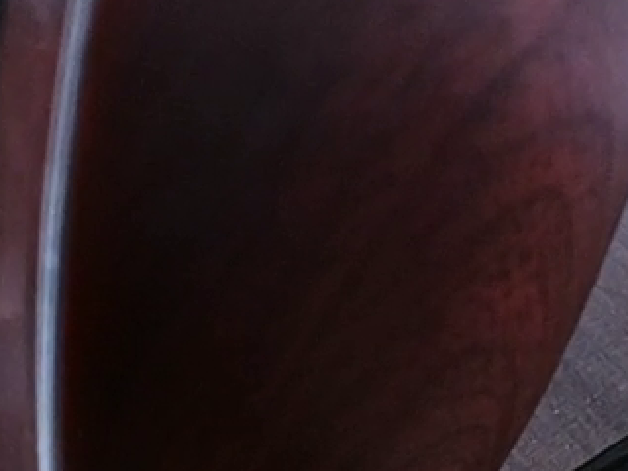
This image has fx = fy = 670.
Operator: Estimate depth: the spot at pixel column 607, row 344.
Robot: 30.0 cm, roughly.
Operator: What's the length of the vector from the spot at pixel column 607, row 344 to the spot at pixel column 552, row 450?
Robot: roughly 7.9 cm
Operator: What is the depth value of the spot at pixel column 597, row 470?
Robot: Roughly 12.2 cm from the viewpoint.
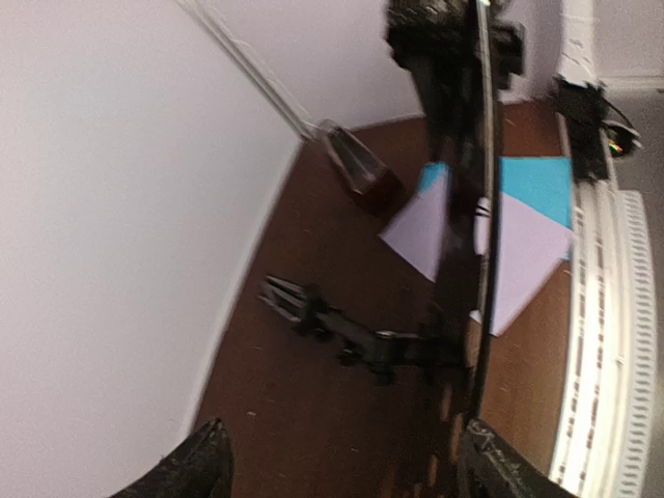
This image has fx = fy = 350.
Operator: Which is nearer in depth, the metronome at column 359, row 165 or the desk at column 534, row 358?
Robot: That's the desk.
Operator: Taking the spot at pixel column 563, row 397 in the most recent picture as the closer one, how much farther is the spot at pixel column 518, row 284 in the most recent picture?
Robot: by 11.1 cm
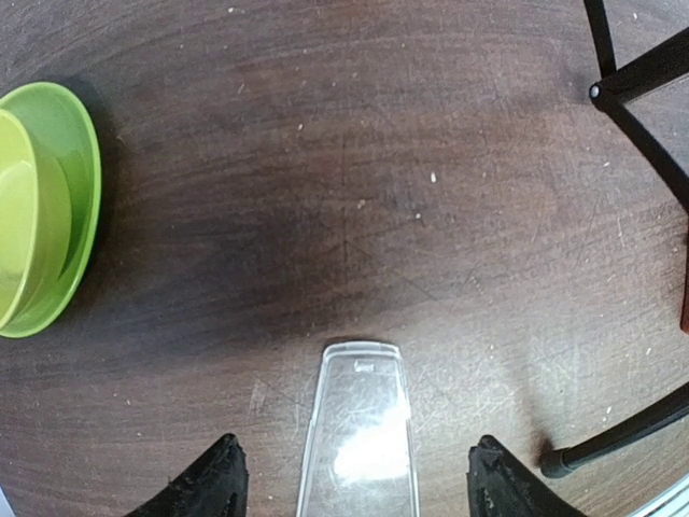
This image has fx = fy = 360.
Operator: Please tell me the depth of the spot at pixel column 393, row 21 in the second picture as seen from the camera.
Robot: I'd say 15.1 cm.
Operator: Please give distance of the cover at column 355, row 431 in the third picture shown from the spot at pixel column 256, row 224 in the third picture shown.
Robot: About 11.7 cm, straight-line.
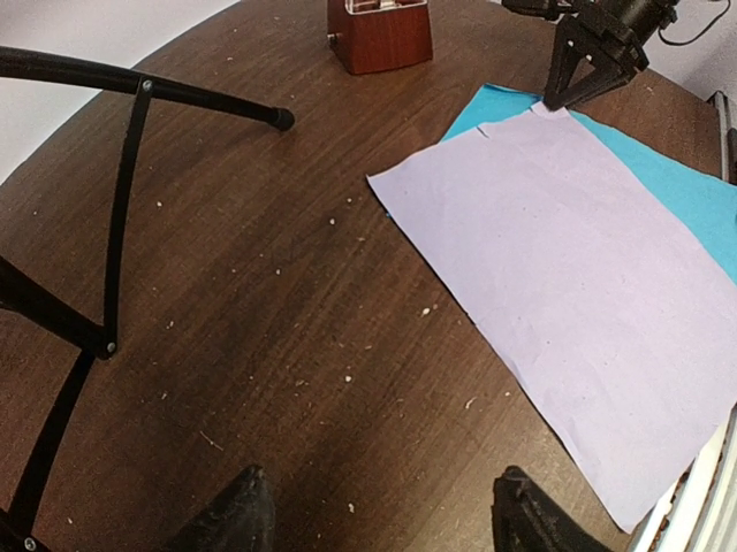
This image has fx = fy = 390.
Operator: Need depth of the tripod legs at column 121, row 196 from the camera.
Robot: 17.2 cm, roughly.
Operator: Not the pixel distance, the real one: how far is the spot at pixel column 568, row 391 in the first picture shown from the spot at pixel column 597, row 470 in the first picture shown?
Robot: I'd say 16.2 cm.
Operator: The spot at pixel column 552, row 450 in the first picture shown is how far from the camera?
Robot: 24.7 cm, roughly.
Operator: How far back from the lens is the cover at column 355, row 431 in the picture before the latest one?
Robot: Roughly 17.8 cm.
